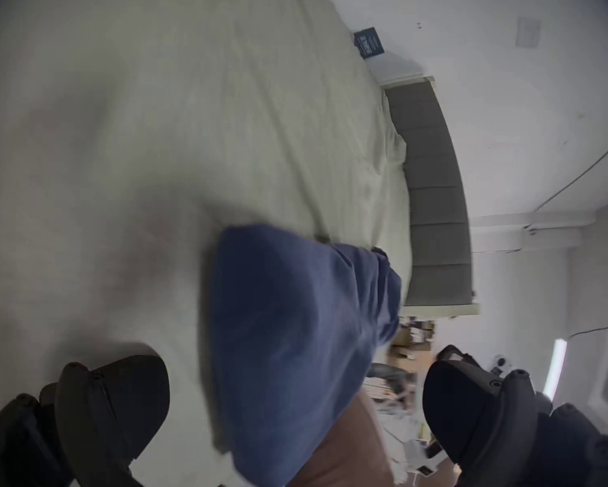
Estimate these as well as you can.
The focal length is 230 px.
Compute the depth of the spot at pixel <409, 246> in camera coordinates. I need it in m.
0.831m
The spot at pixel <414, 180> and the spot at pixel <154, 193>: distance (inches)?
39.0in
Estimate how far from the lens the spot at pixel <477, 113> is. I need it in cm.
115.2cm
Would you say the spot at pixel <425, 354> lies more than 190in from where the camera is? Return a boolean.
false
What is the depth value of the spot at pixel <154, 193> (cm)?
8.7cm
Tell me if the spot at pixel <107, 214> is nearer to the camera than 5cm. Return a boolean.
false
